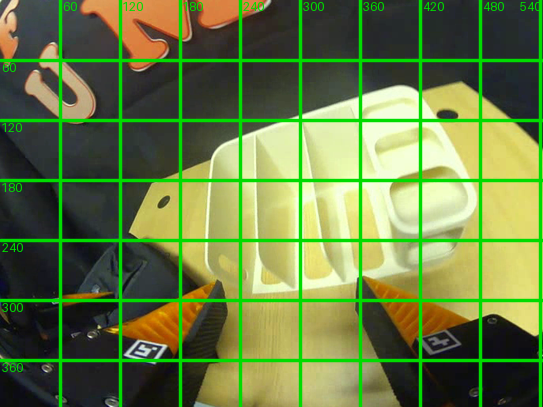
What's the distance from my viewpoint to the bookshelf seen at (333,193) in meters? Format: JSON {"value_m": 0.463}
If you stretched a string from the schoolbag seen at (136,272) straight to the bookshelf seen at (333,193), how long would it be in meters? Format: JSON {"value_m": 0.472}
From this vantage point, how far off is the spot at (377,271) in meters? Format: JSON {"value_m": 0.327}
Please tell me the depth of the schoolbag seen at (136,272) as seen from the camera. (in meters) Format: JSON {"value_m": 0.502}
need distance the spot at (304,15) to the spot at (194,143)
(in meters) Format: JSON {"value_m": 0.501}
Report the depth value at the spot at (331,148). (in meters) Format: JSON {"value_m": 0.402}
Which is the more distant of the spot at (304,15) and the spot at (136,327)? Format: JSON {"value": "spot at (304,15)"}
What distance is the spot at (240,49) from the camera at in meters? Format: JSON {"value_m": 0.428}
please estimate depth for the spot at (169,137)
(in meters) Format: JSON {"value_m": 0.676}
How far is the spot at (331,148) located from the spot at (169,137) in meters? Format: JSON {"value_m": 0.498}
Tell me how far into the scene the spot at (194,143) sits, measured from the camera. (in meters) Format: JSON {"value_m": 0.704}
